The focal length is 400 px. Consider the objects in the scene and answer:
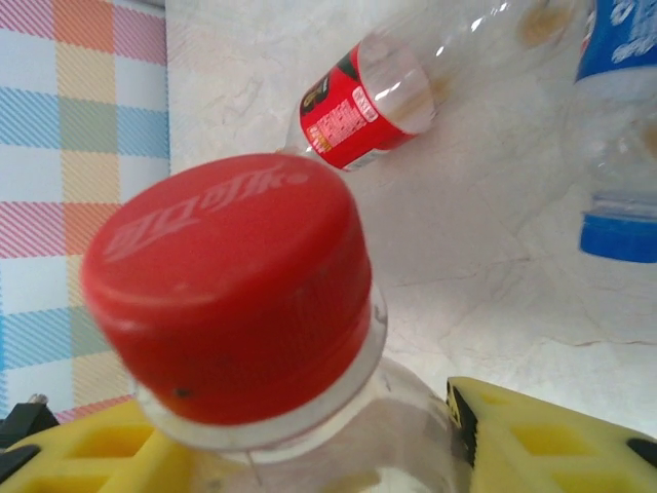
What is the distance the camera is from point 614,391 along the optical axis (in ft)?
0.669

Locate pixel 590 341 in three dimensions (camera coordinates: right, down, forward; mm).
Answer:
(141, 49, 211)

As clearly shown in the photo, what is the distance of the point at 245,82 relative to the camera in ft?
1.598

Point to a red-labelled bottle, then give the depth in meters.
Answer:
[359, 103], 0.242 meters

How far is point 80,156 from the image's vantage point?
672mm

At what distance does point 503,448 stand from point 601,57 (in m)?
0.159

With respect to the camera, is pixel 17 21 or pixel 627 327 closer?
pixel 627 327

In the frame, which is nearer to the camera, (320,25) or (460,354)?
(460,354)

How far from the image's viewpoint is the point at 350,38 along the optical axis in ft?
1.120

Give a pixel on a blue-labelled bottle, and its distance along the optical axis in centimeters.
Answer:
(621, 41), 14.6 centimeters

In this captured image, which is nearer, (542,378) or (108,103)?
(542,378)

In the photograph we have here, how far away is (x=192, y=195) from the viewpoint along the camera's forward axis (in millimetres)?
65

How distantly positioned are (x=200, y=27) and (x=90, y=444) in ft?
2.101

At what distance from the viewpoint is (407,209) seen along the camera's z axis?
0.303m

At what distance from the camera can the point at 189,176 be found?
7.1cm

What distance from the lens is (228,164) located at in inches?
2.84

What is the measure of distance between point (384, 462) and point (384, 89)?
21.5cm

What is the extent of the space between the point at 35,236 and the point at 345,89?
0.616 meters

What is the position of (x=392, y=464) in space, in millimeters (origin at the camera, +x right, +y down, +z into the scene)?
(11, 35, 66)
